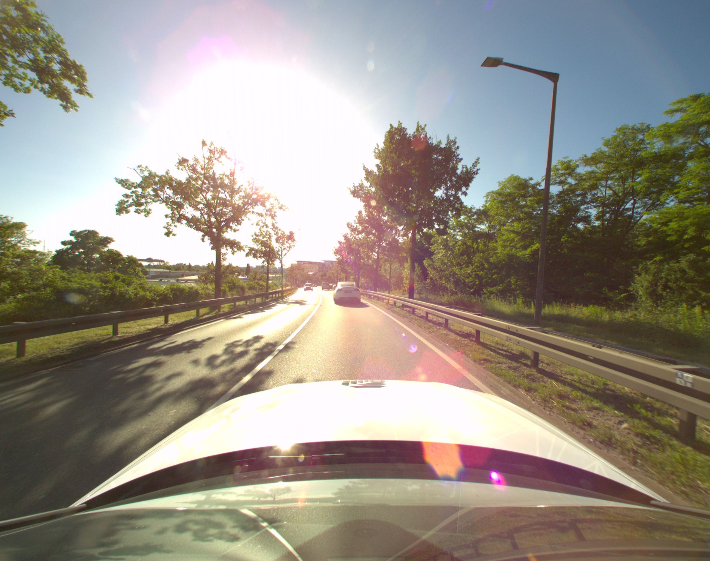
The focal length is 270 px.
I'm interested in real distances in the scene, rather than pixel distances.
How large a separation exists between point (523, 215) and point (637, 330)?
1794 cm

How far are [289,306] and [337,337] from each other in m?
10.5

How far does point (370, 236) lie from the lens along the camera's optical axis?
96.6 ft

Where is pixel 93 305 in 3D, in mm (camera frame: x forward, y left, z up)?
(10297, 10338, -1013)

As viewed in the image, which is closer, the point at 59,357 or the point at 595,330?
the point at 59,357

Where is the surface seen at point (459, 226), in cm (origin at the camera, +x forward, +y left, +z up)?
(3410, -1277, 661)

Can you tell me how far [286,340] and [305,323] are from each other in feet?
9.73

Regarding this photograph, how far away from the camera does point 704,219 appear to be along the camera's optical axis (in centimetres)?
1133

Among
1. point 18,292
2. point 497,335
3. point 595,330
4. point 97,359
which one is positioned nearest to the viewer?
point 497,335

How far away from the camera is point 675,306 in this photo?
9.68m

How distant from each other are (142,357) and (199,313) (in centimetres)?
594

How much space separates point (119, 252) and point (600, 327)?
27076mm

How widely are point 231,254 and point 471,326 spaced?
11.7m

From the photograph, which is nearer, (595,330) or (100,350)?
(100,350)

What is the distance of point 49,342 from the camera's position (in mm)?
6188

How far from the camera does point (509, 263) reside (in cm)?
1899

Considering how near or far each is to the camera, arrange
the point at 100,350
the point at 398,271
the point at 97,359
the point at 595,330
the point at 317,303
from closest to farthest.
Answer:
the point at 97,359
the point at 100,350
the point at 595,330
the point at 317,303
the point at 398,271

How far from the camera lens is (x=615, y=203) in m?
17.1

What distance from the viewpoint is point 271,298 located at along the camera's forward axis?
2346 cm

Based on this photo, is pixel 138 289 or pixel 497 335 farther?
pixel 138 289

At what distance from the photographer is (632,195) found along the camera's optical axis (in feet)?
54.8

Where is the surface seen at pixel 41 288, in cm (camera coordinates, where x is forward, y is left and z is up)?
(964, 1156, -36)

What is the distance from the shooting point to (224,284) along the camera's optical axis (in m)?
27.2
